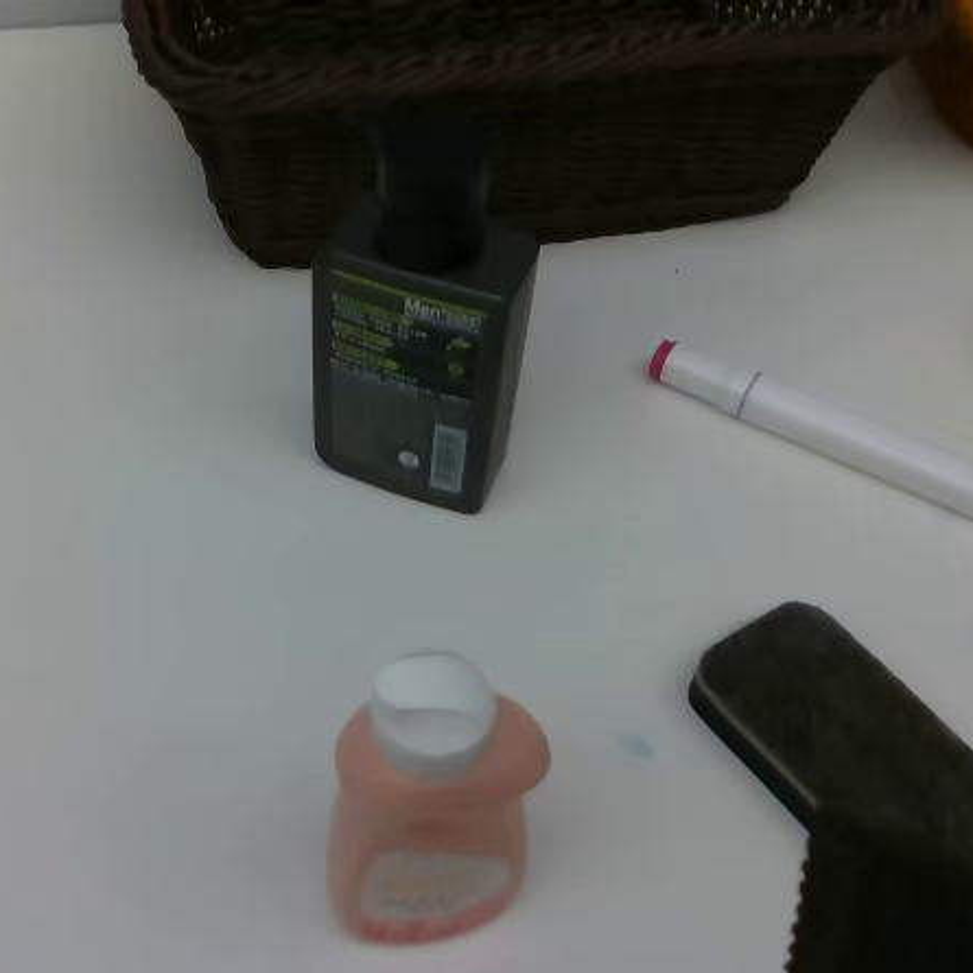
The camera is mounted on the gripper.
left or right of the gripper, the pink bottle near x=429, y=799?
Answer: Right.
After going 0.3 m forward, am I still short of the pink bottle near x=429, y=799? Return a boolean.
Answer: False
